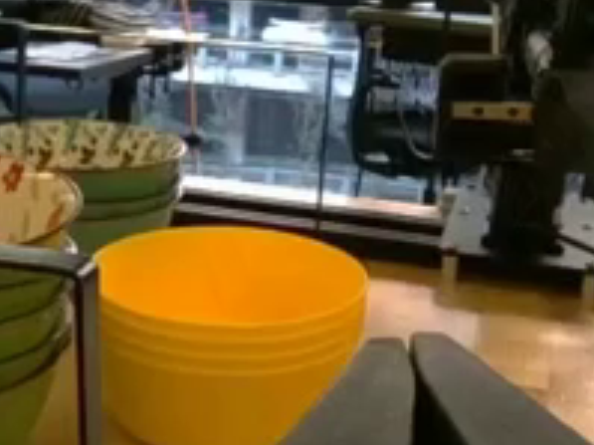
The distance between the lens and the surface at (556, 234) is 74.3 centimeters.
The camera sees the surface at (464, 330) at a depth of 64.6 centimeters.
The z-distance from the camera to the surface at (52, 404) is 43.1 centimeters.
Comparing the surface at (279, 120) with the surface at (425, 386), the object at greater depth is the surface at (279, 120).
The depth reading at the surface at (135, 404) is 38.8 centimeters.
